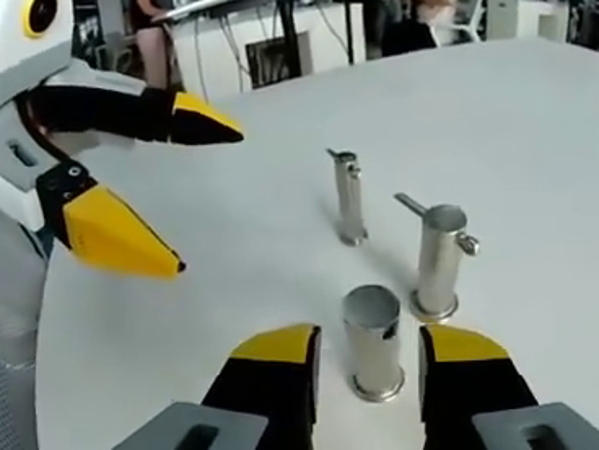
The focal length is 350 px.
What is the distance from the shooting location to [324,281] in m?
0.206

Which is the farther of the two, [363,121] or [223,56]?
[223,56]

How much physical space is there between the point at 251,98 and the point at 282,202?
29.1 cm

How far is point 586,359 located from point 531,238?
9.7cm

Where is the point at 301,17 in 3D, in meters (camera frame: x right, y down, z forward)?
(-0.019, -1.206, 1.769)

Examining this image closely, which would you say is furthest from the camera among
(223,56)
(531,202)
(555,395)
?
(223,56)

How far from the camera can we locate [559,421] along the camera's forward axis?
0.041 m

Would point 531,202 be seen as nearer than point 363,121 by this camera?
Yes

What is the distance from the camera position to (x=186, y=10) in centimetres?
47.5

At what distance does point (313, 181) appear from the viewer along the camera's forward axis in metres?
0.292

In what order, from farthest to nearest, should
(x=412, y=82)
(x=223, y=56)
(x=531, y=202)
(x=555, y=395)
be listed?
(x=223, y=56), (x=412, y=82), (x=531, y=202), (x=555, y=395)

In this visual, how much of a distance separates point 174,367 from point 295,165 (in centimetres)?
21.0

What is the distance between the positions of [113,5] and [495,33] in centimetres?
508.6

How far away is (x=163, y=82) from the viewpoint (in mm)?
3141

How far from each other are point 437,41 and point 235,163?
233.5 centimetres

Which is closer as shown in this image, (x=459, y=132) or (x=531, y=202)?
(x=531, y=202)

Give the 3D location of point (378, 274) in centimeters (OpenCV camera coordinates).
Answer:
(4.6, 3.0, 20.2)

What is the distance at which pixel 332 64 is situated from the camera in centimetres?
195.7

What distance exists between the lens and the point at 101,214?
0.114 metres

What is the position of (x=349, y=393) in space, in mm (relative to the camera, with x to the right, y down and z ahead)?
(20, 80, 148)

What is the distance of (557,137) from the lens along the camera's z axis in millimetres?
282

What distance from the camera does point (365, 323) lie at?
0.342 ft

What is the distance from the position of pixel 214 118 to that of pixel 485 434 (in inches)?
7.83
